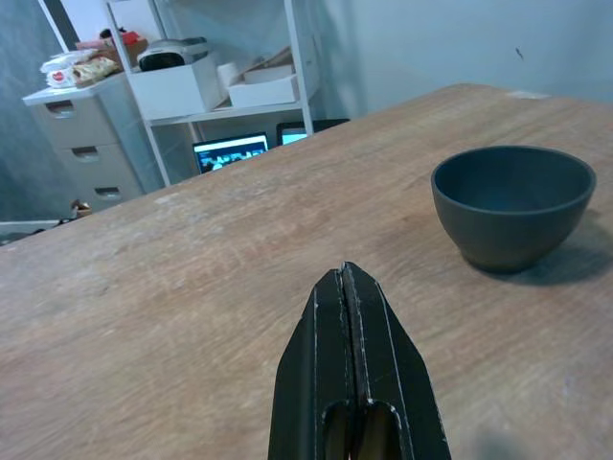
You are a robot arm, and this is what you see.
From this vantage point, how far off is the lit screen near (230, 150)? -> The lit screen near (230, 150) sits about 54.3in away.
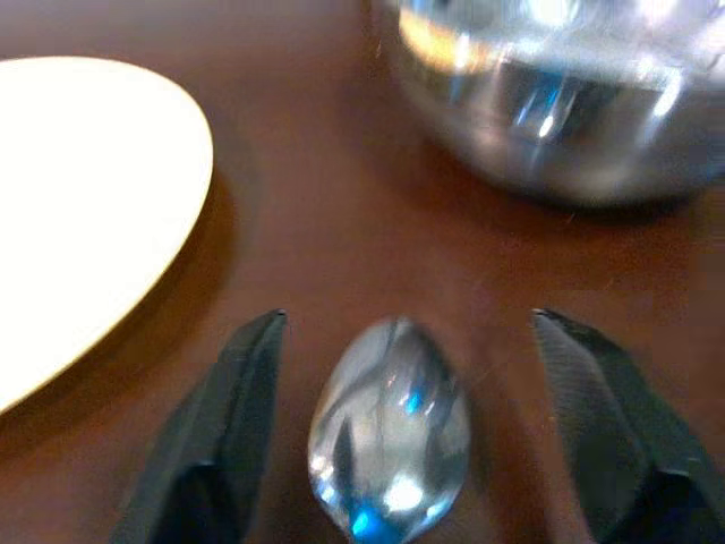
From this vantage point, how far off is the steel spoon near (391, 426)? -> The steel spoon near (391, 426) sits about 3.9in away.
